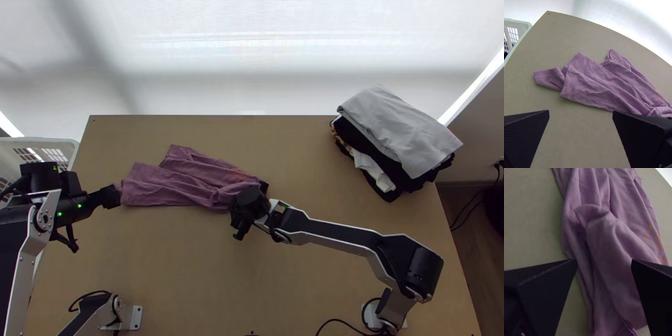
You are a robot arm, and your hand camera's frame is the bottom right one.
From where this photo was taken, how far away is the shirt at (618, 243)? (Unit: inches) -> 5.1 inches
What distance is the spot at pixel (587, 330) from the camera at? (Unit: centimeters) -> 14.1 centimeters
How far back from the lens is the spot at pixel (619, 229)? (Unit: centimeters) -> 13.6 centimeters
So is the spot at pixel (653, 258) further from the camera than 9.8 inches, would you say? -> no
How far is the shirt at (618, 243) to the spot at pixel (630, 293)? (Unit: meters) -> 0.051 meters
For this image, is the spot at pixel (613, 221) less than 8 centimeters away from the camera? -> no
